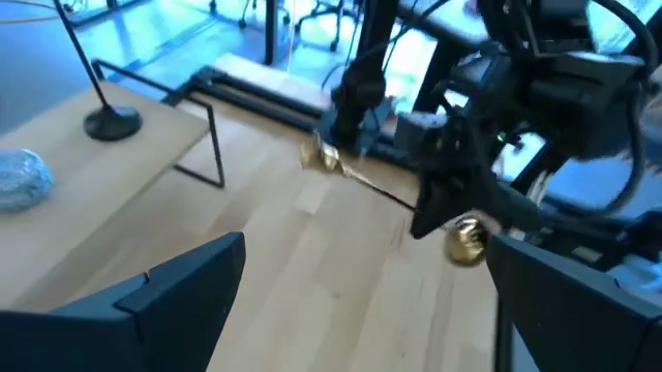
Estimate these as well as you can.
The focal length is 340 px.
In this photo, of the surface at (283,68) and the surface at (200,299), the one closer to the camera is the surface at (200,299).
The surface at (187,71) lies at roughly seven feet from the camera.
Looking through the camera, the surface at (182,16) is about nine feet away.
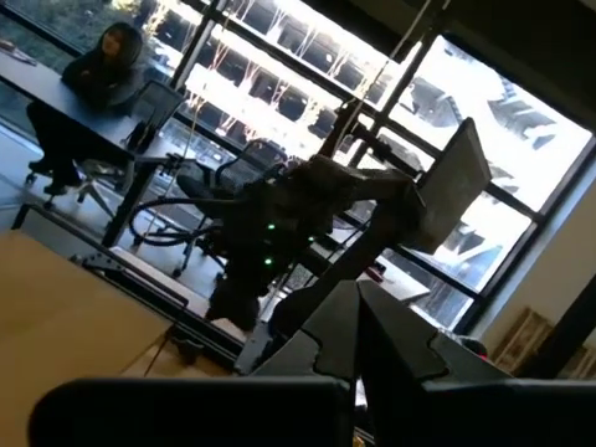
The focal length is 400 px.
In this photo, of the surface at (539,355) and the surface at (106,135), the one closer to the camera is the surface at (539,355).
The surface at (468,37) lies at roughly ten feet from the camera.
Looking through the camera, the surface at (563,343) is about two feet away.
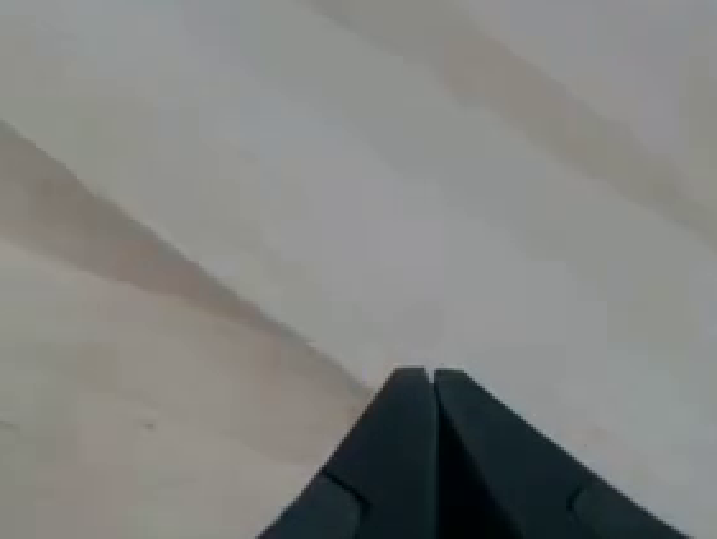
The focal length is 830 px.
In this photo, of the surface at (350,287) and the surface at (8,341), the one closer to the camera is the surface at (350,287).
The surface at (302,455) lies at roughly one foot from the camera.
